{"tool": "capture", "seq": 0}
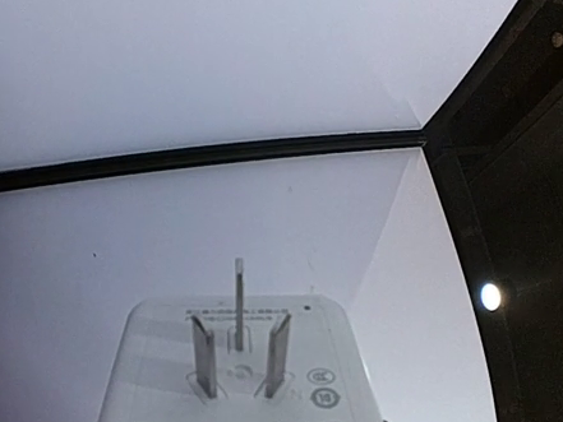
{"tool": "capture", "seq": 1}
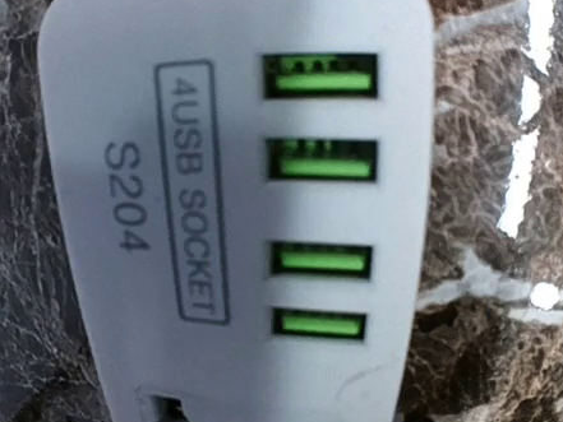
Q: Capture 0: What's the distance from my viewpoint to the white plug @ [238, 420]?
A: 7.5 cm
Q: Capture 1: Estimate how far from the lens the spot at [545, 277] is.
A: 7.9 cm
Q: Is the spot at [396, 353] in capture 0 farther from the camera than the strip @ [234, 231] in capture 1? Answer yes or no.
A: Yes
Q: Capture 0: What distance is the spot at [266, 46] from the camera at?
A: 61.6 cm
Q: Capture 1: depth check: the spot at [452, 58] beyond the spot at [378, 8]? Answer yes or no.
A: Yes
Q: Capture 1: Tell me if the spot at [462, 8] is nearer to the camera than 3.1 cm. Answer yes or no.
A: No
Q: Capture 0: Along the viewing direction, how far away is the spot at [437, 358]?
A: 76.8 cm
